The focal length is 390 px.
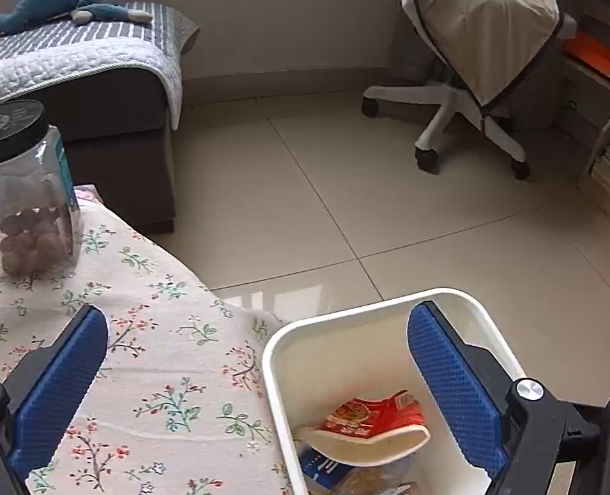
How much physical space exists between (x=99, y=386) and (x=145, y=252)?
0.558 ft

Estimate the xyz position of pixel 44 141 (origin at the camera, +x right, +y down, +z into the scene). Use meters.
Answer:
(-0.223, -0.087, 0.276)

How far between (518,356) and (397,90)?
0.882m

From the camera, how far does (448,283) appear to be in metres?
0.743

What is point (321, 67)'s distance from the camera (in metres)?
1.246

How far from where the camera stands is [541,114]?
4.243 ft

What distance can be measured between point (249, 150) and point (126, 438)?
2.791ft

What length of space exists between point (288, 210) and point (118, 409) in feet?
2.064

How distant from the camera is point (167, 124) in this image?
586 millimetres

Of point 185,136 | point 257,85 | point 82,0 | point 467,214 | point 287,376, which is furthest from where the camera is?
point 257,85

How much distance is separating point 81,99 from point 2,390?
558mm

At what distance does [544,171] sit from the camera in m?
1.090

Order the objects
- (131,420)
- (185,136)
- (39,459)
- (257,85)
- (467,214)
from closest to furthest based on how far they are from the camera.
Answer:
(39,459) → (131,420) → (467,214) → (185,136) → (257,85)

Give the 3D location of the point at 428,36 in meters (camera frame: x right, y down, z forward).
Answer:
(0.267, -0.422, 0.701)

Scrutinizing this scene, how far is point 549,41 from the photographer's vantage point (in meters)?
0.673

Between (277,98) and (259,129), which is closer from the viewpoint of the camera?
(259,129)

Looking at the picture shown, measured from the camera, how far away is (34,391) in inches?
2.60

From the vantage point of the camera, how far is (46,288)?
1.057 ft

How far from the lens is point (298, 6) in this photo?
1.067m

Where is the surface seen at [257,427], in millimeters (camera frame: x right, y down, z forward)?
(-31, 133, 269)

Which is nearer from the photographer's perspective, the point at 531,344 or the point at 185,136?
the point at 531,344

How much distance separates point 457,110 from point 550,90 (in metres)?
0.557
